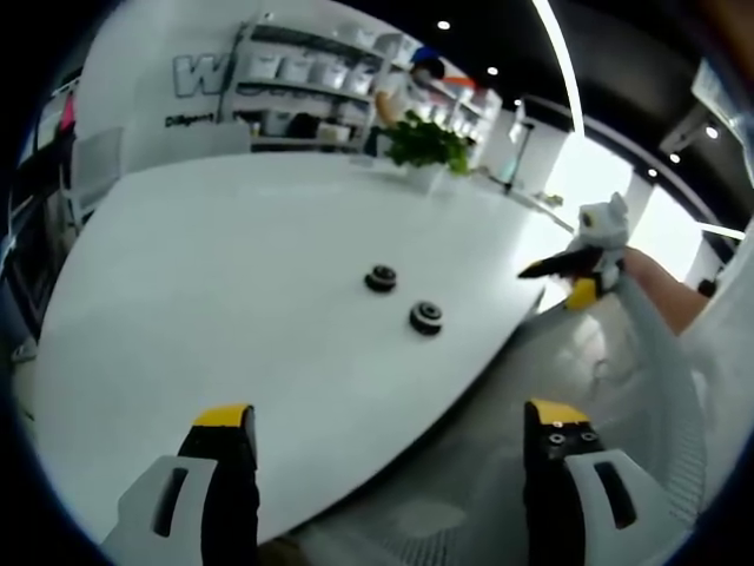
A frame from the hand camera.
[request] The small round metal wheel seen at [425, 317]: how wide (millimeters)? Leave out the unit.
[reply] 38
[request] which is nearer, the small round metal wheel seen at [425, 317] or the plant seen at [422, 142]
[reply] small round metal wheel
